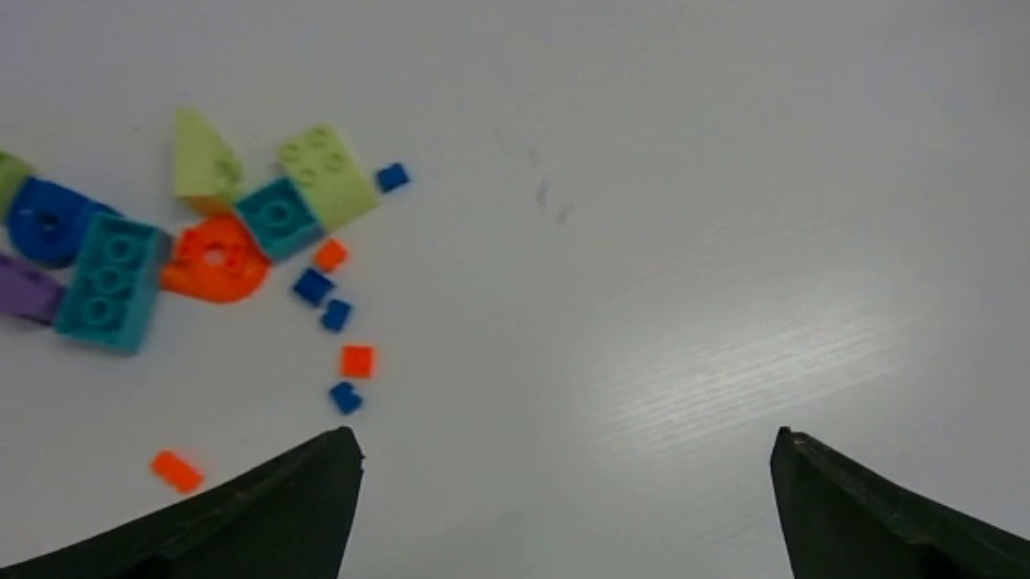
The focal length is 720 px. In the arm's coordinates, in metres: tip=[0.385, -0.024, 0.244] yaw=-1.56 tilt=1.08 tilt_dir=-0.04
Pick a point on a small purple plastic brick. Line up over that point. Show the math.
Small purple plastic brick: pixel (30, 293)
Where the gripper would land: (542, 485)
Gap right in the picture ~ -0.242 m
Gap up in the picture ~ 0.089 m
Picture right, in the arm's axes = (cos(yaw), sin(yaw)) = (cos(-1.56), sin(-1.56)) = (0.011, -1.000)
Picture up, in the arm's axes = (-sin(yaw), cos(yaw)) = (1.000, 0.011)
Move = gap right * picture right + gap up * picture up = -0.242 * (0.011, -1.000) + 0.089 * (1.000, 0.011) = (0.086, 0.243) m
Target = tip + move = (0.385, -0.024) + (0.086, 0.243) = (0.471, 0.219) m
Distance to move = sqrt(0.086**2 + 0.243**2) = 0.258 m
Lined up before the move (within 0.02 m)? 0.258 >= 0.02, so no
